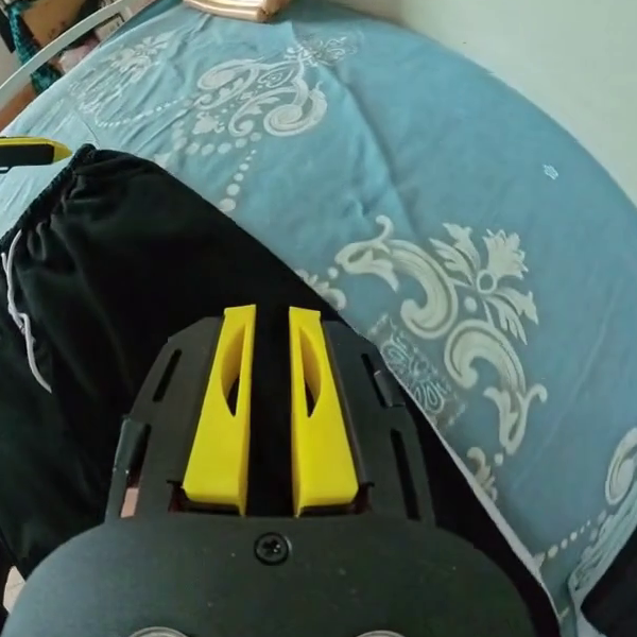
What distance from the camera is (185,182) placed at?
29.7 cm

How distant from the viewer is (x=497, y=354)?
0.789ft

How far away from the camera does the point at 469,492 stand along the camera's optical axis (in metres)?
0.21

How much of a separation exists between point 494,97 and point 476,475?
45.8 centimetres

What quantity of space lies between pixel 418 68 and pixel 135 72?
1.612ft

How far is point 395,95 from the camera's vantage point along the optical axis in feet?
1.03

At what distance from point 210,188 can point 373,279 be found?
0.649 ft

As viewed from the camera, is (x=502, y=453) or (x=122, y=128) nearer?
(x=502, y=453)

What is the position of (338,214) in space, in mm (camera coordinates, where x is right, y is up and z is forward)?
(20, 98, 276)

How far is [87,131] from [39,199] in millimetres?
159

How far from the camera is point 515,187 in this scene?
278 mm

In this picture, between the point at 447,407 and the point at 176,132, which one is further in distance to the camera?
the point at 176,132

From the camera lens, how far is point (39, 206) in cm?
27.4

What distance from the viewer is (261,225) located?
0.28 m

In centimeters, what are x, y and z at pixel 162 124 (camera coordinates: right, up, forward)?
(-20.6, 27.2, 32.5)

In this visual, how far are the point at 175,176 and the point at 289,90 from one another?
0.19 meters

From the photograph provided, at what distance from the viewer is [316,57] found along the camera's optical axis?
0.34m

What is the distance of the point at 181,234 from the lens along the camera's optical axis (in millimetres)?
260

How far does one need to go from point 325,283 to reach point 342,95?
25.8 centimetres

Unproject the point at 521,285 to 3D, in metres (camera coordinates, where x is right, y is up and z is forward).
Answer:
(0.197, 0.032, 0.254)
